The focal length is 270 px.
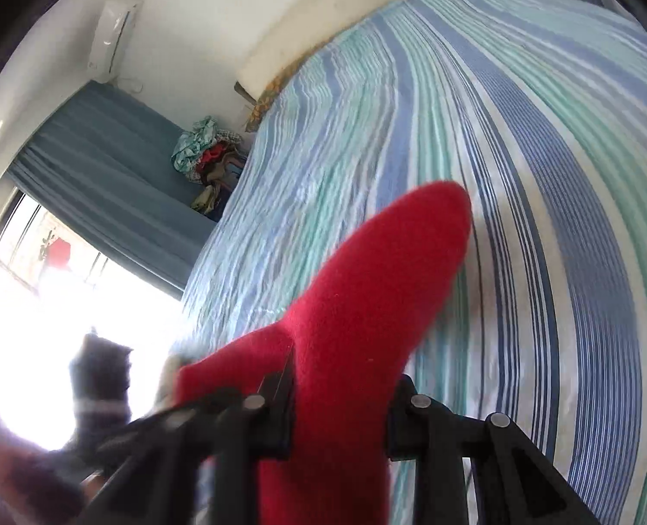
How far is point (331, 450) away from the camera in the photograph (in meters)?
0.066

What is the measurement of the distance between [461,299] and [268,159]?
44.98 inches

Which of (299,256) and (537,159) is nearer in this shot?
(537,159)

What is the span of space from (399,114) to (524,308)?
46.9 cm

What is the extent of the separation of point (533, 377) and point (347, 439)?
5.44 inches

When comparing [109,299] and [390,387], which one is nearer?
[390,387]

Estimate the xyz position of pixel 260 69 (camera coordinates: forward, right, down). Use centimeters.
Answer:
(128.7, -39.5, -119.9)

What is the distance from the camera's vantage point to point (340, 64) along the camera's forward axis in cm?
94.9

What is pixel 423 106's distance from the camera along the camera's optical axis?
0.415 m

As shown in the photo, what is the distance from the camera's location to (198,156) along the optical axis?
1.840 metres

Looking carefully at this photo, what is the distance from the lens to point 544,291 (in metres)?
0.138

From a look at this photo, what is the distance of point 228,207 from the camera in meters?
1.254

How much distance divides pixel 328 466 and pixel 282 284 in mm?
380

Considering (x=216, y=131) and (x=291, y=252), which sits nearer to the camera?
(x=291, y=252)

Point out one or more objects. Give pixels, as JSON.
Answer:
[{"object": "blue curtain", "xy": [103, 159]}]

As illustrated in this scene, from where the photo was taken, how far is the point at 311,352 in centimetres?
8.7

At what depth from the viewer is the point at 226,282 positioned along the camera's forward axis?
0.675 metres

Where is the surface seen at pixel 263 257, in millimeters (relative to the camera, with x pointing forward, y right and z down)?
(564, -130, -12)
